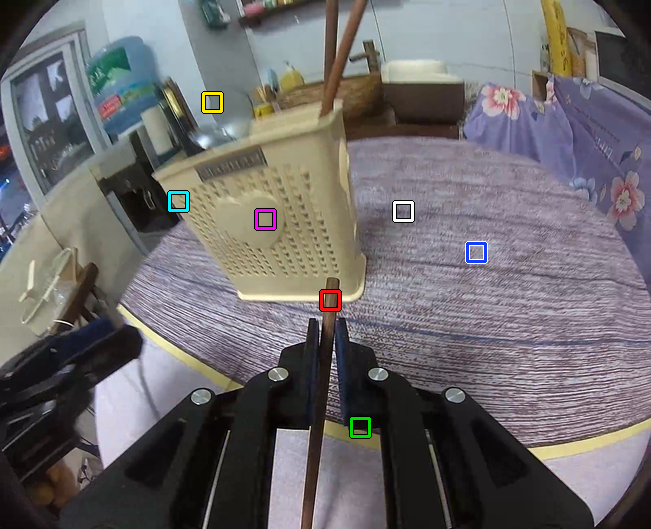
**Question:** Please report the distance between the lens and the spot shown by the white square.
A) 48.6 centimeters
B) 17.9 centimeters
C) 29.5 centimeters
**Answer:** C) 29.5 centimeters

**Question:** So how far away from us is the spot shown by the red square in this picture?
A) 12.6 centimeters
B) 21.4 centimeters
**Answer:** A) 12.6 centimeters

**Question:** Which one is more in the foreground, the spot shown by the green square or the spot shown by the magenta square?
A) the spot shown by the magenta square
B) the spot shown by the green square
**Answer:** B) the spot shown by the green square

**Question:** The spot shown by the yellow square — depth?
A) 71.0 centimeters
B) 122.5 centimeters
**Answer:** A) 71.0 centimeters

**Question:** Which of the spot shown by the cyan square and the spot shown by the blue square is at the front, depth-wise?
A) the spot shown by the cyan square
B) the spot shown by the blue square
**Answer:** A) the spot shown by the cyan square

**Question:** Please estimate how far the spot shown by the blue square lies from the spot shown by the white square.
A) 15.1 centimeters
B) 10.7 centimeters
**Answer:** B) 10.7 centimeters

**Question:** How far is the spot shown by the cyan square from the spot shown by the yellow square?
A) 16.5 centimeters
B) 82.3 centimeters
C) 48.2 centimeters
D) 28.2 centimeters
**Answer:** B) 82.3 centimeters

